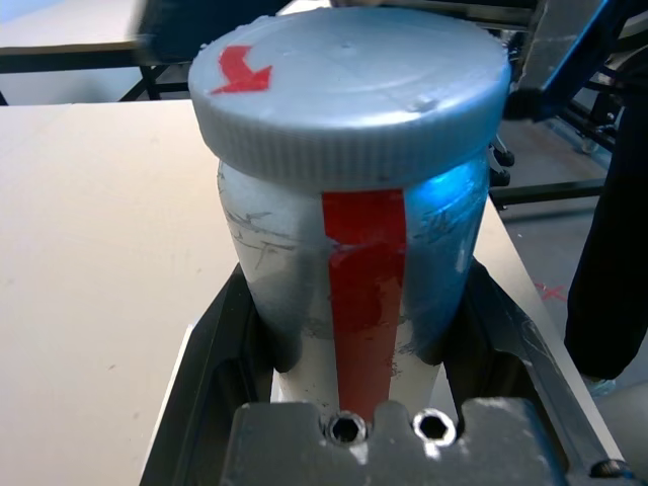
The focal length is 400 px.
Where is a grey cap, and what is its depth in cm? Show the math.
Location: (354, 98)
Opposite edges: (192, 98), (504, 98)
Apparent span = 504 - 192 = 312 px
Actual span ≈ 5.5 cm
Depth = focal length * actual span / apparent span = 400 * 5.5 / 312 = 7.1 cm
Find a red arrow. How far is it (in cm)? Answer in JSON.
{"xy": [241, 78], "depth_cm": 7.4}
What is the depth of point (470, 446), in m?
0.066
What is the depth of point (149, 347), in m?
0.265
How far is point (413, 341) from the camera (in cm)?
9.8
